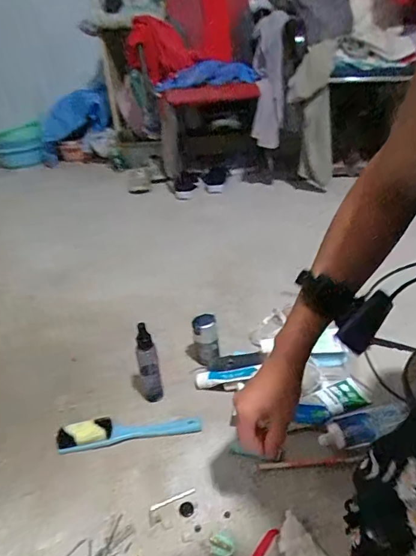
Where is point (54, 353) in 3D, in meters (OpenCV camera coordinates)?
(-0.328, 0.160, 0.893)

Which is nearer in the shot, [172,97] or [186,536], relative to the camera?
[186,536]

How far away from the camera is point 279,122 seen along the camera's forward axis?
5.543ft

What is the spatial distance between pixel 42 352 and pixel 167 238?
2.483 feet

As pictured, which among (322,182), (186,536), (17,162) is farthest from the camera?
(17,162)

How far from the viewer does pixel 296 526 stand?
49.8cm

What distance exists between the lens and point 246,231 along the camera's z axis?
1.697m

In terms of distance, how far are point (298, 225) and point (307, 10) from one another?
0.844 m

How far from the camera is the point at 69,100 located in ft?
7.698

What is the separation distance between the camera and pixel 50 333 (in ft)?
3.106

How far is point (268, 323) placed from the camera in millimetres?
915

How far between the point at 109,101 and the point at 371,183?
7.799ft

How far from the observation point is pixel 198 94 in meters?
1.757

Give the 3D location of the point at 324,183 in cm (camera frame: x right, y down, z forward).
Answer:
(49.1, -39.7, 177.0)

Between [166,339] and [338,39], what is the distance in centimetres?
144.1

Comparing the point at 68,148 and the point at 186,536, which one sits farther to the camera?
the point at 68,148

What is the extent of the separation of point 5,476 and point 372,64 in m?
1.721

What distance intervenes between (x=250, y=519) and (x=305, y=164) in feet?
4.853

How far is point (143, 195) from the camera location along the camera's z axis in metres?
1.969

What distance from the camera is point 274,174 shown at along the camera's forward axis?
1762mm

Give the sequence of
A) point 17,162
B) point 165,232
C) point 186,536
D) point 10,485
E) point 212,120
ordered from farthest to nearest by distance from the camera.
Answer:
point 17,162
point 212,120
point 165,232
point 10,485
point 186,536

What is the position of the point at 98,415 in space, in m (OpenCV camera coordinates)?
(-0.183, 0.229, 0.699)

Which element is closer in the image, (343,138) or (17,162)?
(343,138)
